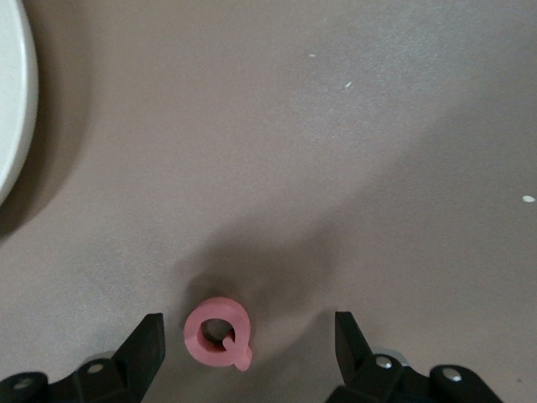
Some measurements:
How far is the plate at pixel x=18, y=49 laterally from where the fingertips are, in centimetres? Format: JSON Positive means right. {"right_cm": -9.7}
